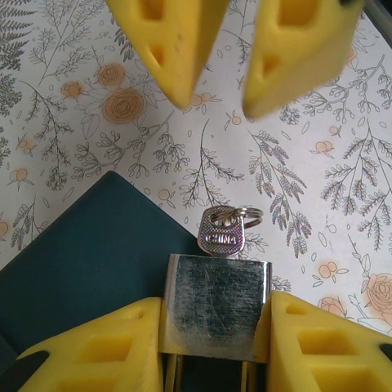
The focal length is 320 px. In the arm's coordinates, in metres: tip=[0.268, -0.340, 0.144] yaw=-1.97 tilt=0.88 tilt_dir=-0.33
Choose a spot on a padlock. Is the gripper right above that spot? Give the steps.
Padlock: pixel (216, 298)
Spot straight below the gripper: (212, 312)
Gap right in the picture ≈ 0.001 m
Gap up in the picture ≈ 0.003 m
Picture right, in the arm's axes = (cos(yaw), sin(yaw)) = (cos(-1.97), sin(-1.97)) = (-0.389, -0.921)
Picture up, in the arm's axes = (-sin(yaw), cos(yaw)) = (0.921, -0.389)
Move = gap right × picture right + gap up × picture up = 0.001 × (-0.389, -0.921) + 0.003 × (0.921, -0.389) = (0.002, -0.002) m
Goal = tip + move = (0.268, -0.340) + (0.002, -0.002) = (0.270, -0.342) m
Distance to move = √(0.002² + (-0.002)²) = 0.003 m
Lined up (within 0.02 m)? 0.003 < 0.02, so yes
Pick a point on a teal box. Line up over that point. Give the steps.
Teal box: pixel (82, 270)
Spot straight below the gripper: (212, 312)
Gap right in the picture ≈ -0.044 m
Gap up in the picture ≈ 0.014 m
Picture right, in the arm's axes = (cos(yaw), sin(yaw)) = (cos(-1.97), sin(-1.97)) = (-0.389, -0.921)
Picture up, in the arm's axes = (-sin(yaw), cos(yaw)) = (0.921, -0.389)
Move = gap right × picture right + gap up × picture up = -0.044 × (-0.389, -0.921) + 0.014 × (0.921, -0.389) = (0.030, 0.035) m
Goal = tip + move = (0.268, -0.340) + (0.030, 0.035) = (0.298, -0.305) m
Distance to move = √(0.030² + 0.035²) = 0.046 m
Lined up before the move (within 0.02 m)? 0.046 ≥ 0.02, so no
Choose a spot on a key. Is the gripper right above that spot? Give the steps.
Key: pixel (221, 235)
Spot straight below the gripper: (212, 312)
Gap right in the picture ≈ 0.003 m
Gap up in the picture ≈ 0.021 m
Picture right, in the arm's axes = (cos(yaw), sin(yaw)) = (cos(-1.97), sin(-1.97)) = (-0.389, -0.921)
Picture up, in the arm's axes = (-sin(yaw), cos(yaw)) = (0.921, -0.389)
Move = gap right × picture right + gap up × picture up = 0.003 × (-0.389, -0.921) + 0.021 × (0.921, -0.389) = (0.018, -0.011) m
Goal = tip + move = (0.268, -0.340) + (0.018, -0.011) = (0.286, -0.351) m
Distance to move = √(0.018² + (-0.011)²) = 0.021 m
Lined up (within 0.02 m)? 0.021 ≥ 0.02, so no
